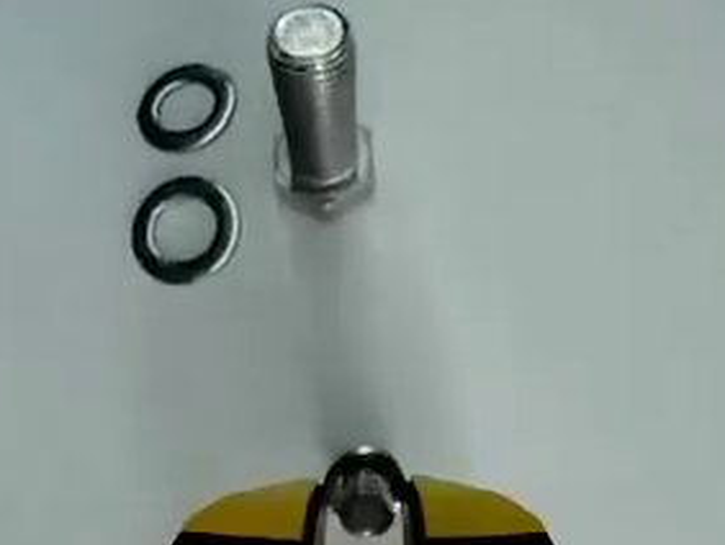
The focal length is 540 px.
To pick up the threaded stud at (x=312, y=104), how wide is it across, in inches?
roughly 0.7 inches
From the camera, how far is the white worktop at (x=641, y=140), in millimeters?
I'd estimate 174 millimeters.
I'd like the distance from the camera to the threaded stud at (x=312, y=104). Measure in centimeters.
Roughly 12.2 centimeters from the viewpoint.
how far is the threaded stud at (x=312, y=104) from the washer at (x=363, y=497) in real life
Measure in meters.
Around 0.094 meters.
